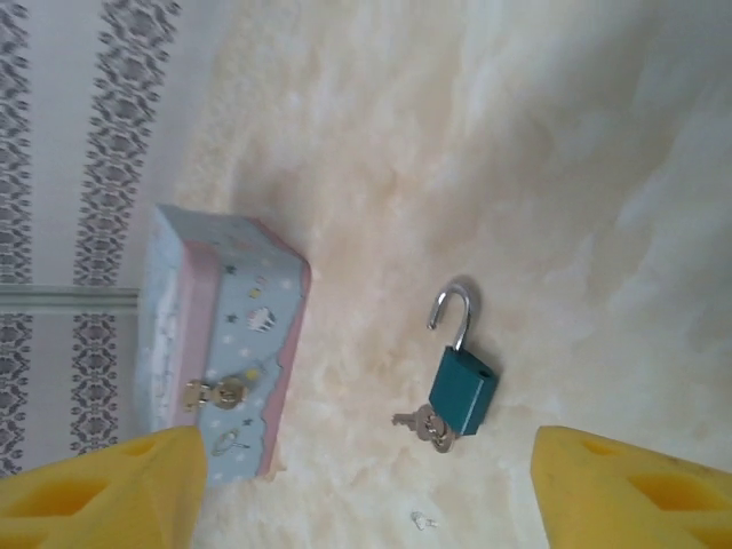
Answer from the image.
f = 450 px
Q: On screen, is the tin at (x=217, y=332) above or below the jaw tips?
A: The tin at (x=217, y=332) appears above the jaw tips in the image.
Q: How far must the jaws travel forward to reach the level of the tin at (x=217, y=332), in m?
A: Still 0.154 m.
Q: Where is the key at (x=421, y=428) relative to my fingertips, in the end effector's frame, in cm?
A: The gripper should go 2.4 cm right, 7.0 cm down and 7.8 cm forward.
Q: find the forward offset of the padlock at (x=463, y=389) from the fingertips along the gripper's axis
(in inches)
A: 2.4 in from the fingertips.
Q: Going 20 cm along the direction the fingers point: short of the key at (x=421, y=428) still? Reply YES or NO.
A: NO
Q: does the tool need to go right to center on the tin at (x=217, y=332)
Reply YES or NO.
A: NO
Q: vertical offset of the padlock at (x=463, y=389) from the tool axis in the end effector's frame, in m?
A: You'd move 0.035 m down.
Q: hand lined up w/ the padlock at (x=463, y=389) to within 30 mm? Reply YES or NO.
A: NO
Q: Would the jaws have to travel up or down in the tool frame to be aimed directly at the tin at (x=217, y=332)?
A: It's down.
